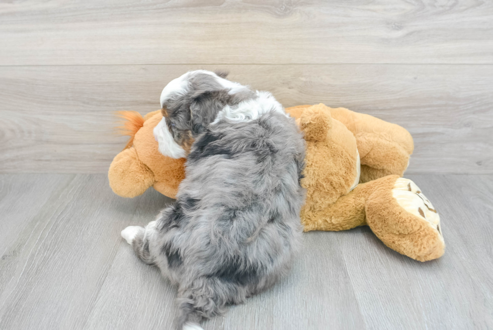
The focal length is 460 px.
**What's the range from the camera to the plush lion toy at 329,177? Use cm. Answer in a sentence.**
It's roughly 64.0 cm from the lens.

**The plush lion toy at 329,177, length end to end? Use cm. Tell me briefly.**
around 45.0 cm

